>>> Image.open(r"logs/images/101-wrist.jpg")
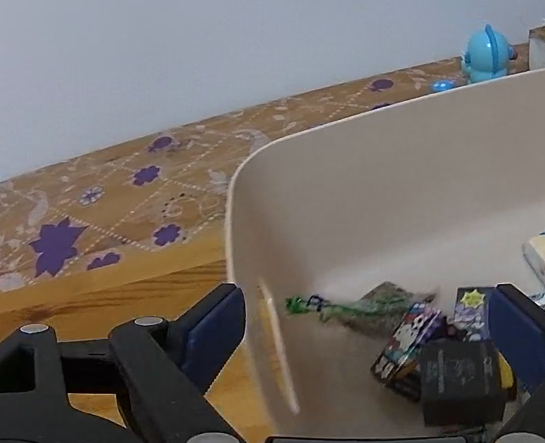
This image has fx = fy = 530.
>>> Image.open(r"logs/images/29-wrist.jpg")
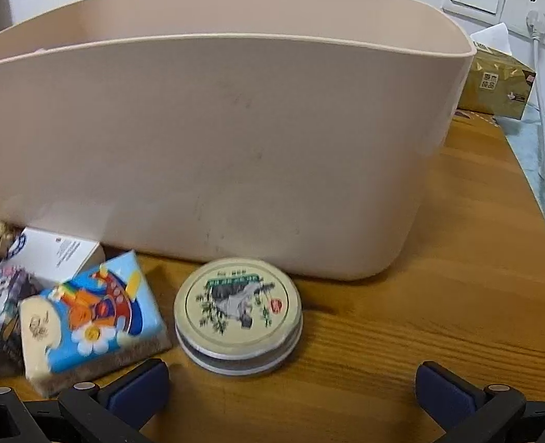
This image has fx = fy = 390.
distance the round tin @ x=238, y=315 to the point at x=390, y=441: 79mm.
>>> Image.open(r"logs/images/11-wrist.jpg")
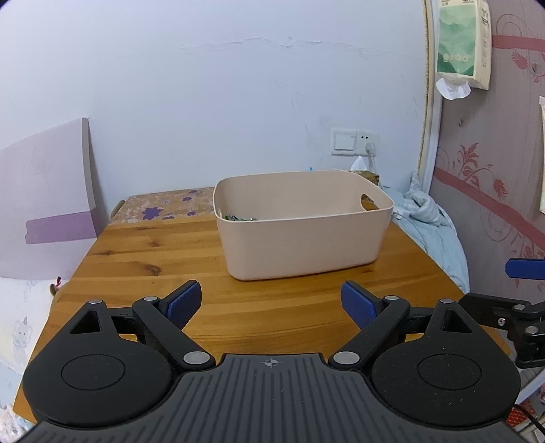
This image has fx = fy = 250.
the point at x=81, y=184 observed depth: 618mm.
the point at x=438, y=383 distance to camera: 43mm.
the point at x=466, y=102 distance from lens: 583mm.
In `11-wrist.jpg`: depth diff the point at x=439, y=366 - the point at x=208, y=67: -572mm.
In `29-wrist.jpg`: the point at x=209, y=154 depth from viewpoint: 138mm.
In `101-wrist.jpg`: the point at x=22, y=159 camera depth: 588mm.
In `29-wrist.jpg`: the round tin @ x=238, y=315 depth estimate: 150mm.
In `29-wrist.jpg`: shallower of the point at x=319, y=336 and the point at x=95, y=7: The point at x=319, y=336.
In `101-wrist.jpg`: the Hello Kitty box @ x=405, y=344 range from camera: 267mm.
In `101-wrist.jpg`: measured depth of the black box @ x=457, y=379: 223mm.
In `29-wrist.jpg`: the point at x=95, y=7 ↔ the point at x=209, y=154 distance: 267mm.
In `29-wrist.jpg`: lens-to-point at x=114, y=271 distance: 166mm.
